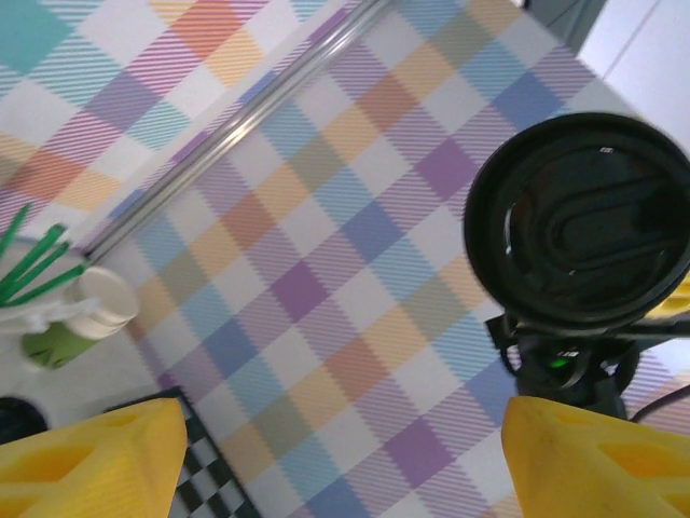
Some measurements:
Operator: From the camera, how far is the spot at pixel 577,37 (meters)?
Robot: The camera sees the spot at pixel 577,37 at a depth of 2.441 meters.
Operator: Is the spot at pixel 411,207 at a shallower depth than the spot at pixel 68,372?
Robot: no
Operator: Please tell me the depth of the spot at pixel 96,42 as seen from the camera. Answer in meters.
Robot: The distance between the camera and the spot at pixel 96,42 comes out to 0.550 meters.
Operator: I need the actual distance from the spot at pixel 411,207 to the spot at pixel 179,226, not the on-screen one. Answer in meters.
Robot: Straight-line distance, the spot at pixel 411,207 to the spot at pixel 179,226: 0.471 meters.
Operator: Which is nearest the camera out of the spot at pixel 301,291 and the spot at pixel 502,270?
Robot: Of the spot at pixel 301,291 and the spot at pixel 502,270, nearest the camera position is the spot at pixel 502,270.
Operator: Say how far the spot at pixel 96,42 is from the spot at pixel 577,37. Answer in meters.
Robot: The vector from the spot at pixel 96,42 to the spot at pixel 577,37 has a length of 2.743 meters.
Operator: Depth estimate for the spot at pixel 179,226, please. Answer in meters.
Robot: The spot at pixel 179,226 appears at a camera distance of 0.870 meters.
